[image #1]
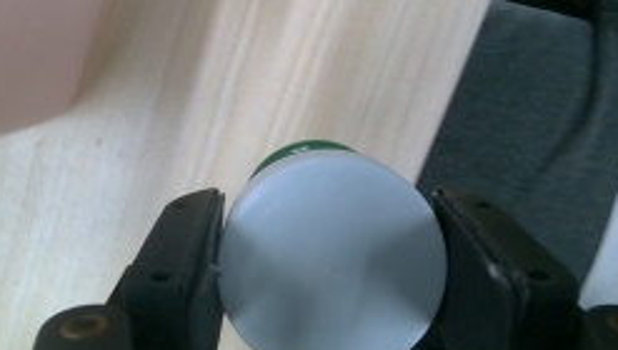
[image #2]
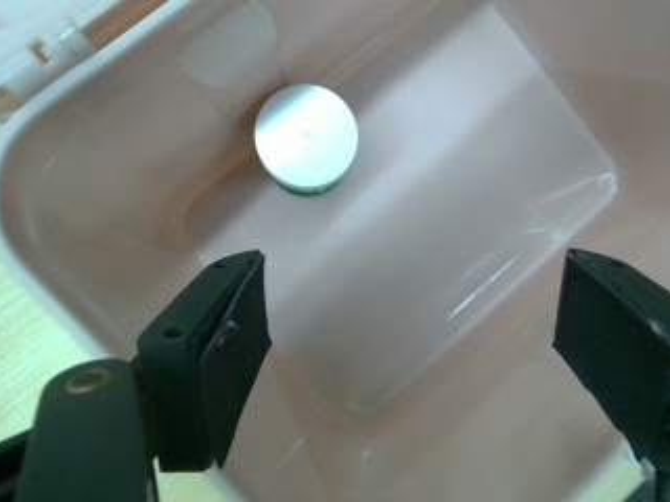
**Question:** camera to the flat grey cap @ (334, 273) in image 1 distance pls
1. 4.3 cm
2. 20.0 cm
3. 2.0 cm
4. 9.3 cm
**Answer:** 4.

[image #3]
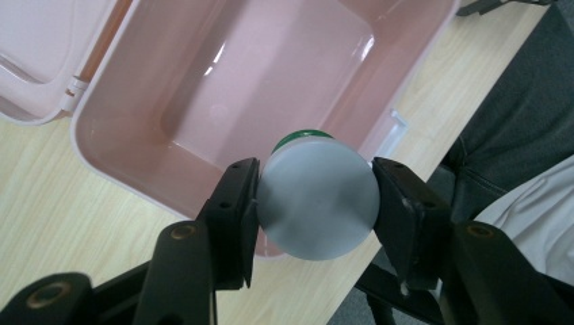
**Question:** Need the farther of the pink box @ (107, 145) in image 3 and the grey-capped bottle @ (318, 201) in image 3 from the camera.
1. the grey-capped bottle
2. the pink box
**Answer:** 2.

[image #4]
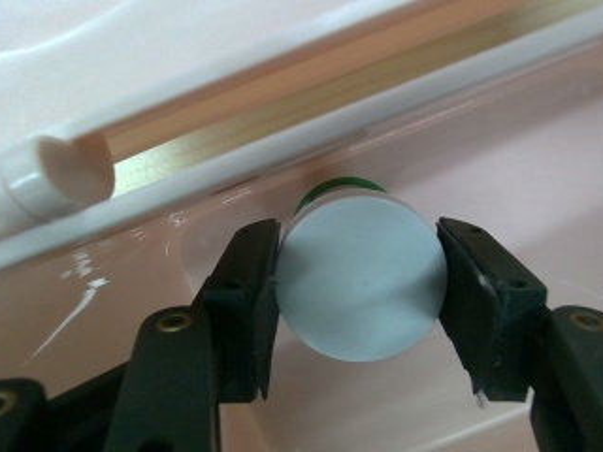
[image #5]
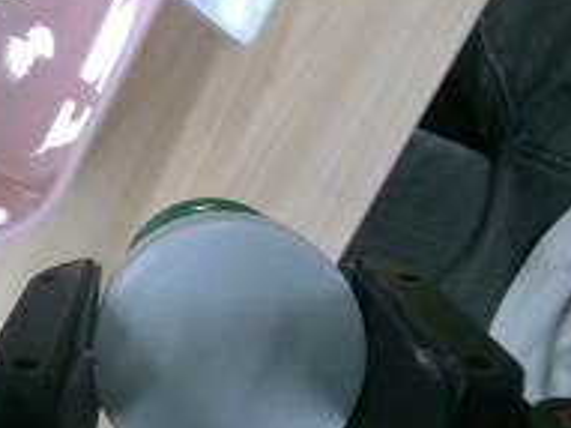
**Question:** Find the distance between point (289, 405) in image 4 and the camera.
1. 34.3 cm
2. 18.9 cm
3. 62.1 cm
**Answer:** 2.

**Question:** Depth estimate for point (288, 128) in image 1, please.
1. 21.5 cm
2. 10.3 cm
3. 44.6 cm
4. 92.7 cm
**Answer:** 1.

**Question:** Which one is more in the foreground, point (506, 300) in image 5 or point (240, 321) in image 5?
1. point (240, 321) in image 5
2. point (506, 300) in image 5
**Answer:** 1.

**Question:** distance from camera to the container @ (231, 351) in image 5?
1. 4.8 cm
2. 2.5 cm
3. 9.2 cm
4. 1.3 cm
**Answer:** 3.

